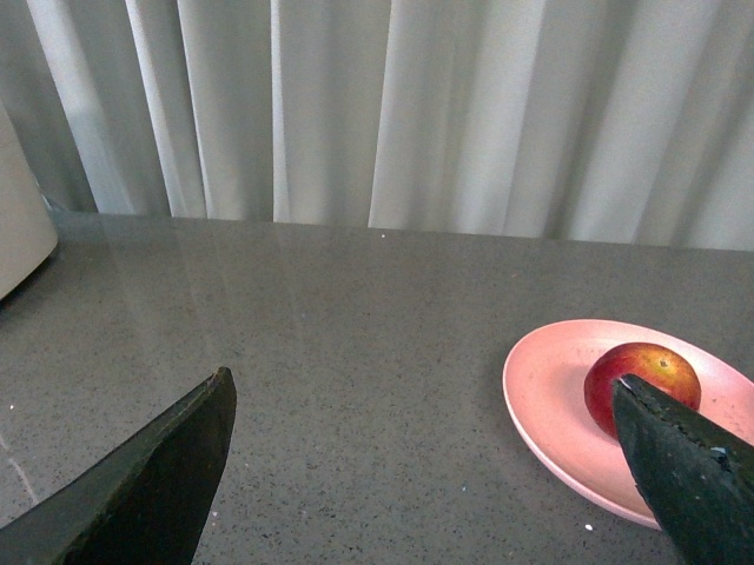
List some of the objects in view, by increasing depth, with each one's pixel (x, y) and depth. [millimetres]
1. red apple: [665, 369], 352 mm
2. pink plate: [544, 372], 449 mm
3. white curtain: [599, 120], 634 mm

